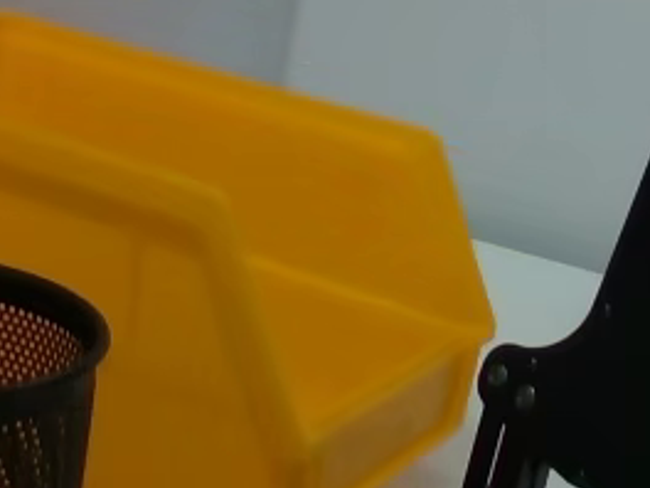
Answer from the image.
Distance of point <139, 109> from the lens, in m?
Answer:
Approximately 0.550 metres.
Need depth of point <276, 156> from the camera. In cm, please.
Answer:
Approximately 52.8 centimetres.
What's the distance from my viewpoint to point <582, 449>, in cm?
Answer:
Approximately 34.8 centimetres.
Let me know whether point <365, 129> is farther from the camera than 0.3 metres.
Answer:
Yes.
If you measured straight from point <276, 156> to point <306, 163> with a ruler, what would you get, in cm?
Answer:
Approximately 1.2 centimetres.
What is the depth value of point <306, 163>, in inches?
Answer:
Approximately 20.6 inches.
